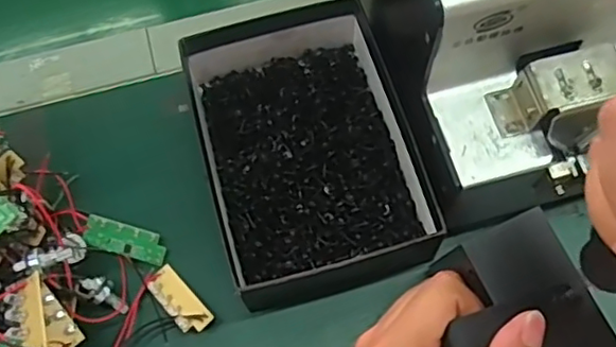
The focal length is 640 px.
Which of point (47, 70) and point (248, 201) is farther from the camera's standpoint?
point (47, 70)

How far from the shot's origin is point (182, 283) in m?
0.369

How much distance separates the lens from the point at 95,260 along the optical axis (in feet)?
1.194

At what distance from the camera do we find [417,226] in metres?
0.369

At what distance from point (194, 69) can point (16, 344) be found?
7.62 inches

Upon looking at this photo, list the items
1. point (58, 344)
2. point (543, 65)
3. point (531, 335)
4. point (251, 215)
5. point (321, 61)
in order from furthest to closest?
point (321, 61), point (251, 215), point (58, 344), point (543, 65), point (531, 335)

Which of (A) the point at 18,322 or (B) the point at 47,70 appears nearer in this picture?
(A) the point at 18,322

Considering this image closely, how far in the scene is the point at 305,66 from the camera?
413mm

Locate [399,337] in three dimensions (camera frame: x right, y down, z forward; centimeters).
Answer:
(3.8, 6.8, 26.7)

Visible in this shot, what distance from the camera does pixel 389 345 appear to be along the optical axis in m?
0.268

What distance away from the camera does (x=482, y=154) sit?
311 millimetres

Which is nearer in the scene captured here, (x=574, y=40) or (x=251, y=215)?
(x=574, y=40)

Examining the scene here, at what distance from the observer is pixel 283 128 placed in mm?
402

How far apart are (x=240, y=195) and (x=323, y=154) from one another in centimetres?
5.7

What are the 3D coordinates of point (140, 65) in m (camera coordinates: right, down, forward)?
(-0.114, -0.074, 0.433)

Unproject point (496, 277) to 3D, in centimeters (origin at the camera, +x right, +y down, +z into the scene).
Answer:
(9.3, 5.1, 31.8)

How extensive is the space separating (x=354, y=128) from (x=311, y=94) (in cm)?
3.6

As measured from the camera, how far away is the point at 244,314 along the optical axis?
36.4 cm

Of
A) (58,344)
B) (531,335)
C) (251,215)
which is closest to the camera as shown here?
(531,335)

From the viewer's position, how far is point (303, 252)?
0.359 meters

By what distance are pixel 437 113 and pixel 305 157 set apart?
0.097 metres

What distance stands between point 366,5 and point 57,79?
0.703 ft

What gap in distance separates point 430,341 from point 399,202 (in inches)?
4.64
